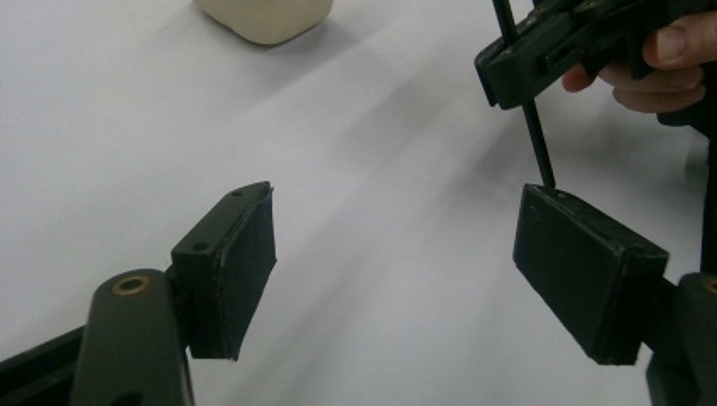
Taking depth into account, the cup located at (266, 17) and pixel (300, 371) are 200 mm apart.
The distance from the camera to the cup located at (266, 17) is 224 mm.
Measured from the camera, pixel (383, 200) is 201 mm away.
The camera's distance to pixel (203, 70) comes out to 224 mm.
Straight-line distance, pixel (689, 114) to pixel (383, 200): 179 mm.
Of pixel (413, 119) and pixel (300, 371), the lower depth value goes to pixel (300, 371).
As far as I can tell, pixel (350, 34) is 276 mm from the camera.
